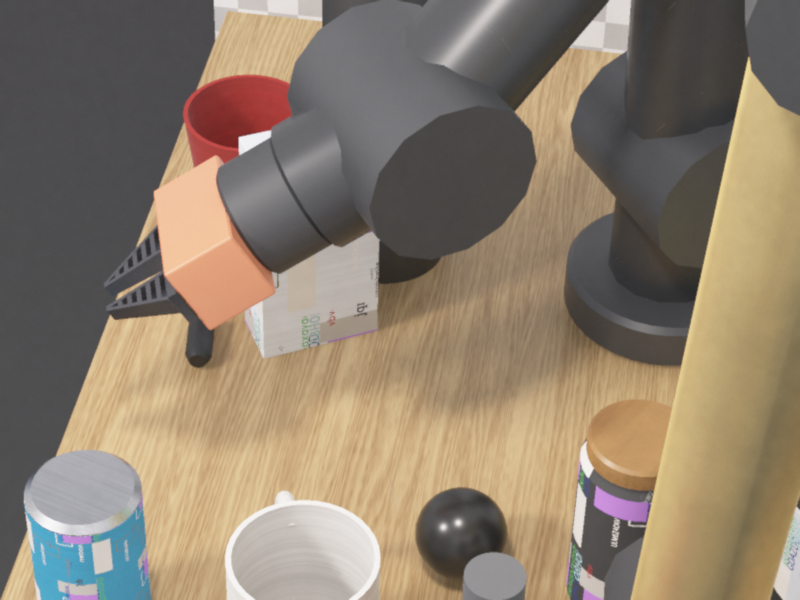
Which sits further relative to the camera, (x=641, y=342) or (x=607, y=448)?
(x=641, y=342)

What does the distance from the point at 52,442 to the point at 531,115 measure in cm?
109.6

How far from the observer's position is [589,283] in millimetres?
1509

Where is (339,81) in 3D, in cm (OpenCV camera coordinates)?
(-3.4, -12.4, 125.1)

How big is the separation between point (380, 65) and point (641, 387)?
1.164 feet

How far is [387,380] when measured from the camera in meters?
1.48

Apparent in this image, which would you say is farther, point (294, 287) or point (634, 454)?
point (294, 287)

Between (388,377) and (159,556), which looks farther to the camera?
(388,377)

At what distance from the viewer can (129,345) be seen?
59.23 inches

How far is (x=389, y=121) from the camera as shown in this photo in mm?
1213

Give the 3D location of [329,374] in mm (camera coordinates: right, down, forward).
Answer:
(-48, 50, 1487)

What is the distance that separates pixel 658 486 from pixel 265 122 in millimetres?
591

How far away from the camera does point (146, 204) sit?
9.713 ft

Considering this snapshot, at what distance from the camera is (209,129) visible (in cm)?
155.9

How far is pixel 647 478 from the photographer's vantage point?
123.5 centimetres

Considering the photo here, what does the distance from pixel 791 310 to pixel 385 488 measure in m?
0.51

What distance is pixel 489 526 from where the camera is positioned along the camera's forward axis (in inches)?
52.03
